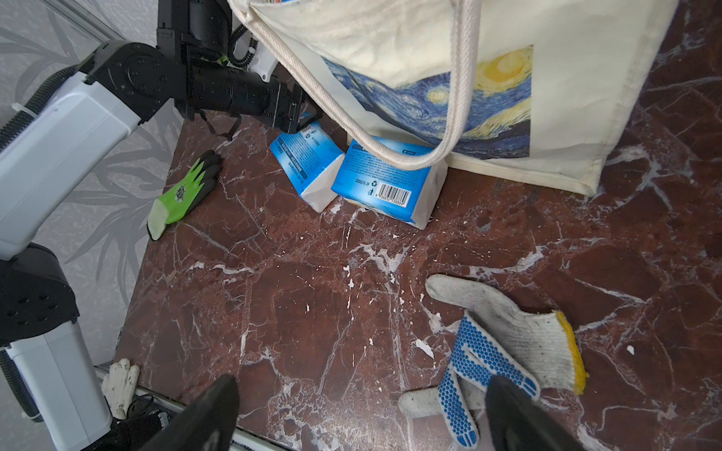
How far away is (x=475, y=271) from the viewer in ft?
1.184

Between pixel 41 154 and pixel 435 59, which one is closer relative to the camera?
pixel 435 59

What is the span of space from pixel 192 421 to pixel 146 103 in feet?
1.160

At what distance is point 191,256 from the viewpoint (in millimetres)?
618

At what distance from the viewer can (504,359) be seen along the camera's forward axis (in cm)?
30.3

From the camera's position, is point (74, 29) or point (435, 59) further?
point (74, 29)

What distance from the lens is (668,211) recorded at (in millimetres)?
295

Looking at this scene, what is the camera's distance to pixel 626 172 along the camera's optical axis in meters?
0.319

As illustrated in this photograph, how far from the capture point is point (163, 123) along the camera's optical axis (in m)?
0.823

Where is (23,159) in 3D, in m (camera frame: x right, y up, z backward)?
(-0.311, 0.057, -0.259)

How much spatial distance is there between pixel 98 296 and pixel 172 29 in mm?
674

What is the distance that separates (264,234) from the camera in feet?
1.773

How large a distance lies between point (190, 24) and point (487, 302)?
18.13 inches

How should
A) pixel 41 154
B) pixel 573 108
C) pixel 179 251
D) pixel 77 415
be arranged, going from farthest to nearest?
pixel 179 251, pixel 77 415, pixel 41 154, pixel 573 108

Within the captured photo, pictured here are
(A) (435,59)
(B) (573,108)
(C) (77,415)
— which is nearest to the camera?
(A) (435,59)

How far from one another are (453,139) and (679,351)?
0.934ft

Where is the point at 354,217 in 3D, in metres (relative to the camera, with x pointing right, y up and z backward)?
(-0.011, 0.013, -0.463)

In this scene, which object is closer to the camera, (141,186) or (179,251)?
(179,251)

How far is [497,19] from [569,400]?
1.085 ft

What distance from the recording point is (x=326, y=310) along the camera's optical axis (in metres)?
0.439

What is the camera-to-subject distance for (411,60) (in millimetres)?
207

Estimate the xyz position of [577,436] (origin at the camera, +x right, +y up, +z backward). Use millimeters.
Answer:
(212, -193, -280)

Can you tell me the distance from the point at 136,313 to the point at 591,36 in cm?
86.6
